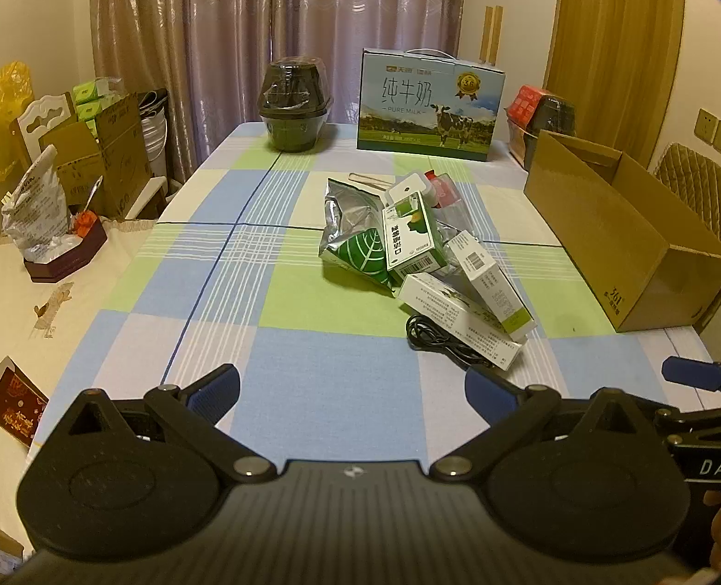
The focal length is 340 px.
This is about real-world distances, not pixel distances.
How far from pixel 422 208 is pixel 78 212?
3.684 ft

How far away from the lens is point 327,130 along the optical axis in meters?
0.715

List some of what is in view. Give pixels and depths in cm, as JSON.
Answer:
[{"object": "curtains", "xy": [249, 50], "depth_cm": 120.3}, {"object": "silver foil pouch", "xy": [351, 212], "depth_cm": 39.7}, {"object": "dark bowl", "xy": [295, 90], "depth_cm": 51.5}]

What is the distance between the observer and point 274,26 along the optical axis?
1.120 meters

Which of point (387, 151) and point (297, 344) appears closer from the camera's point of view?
point (297, 344)

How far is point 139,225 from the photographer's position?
881mm

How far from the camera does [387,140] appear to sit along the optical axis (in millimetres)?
629

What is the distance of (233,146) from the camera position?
0.632 meters

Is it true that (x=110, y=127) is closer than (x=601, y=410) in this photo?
No

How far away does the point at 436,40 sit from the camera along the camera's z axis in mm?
1200

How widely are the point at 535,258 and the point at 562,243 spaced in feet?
0.253

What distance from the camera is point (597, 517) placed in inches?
1.51

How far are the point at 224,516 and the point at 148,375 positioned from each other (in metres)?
0.272

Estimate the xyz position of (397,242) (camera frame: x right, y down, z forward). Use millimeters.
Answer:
(40, -54, 371)

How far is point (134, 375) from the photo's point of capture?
25.6cm

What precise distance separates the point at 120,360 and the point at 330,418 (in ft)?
0.677

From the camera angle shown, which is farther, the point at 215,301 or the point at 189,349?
the point at 215,301

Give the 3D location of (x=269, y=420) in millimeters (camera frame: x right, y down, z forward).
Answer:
(-69, 99, 246)
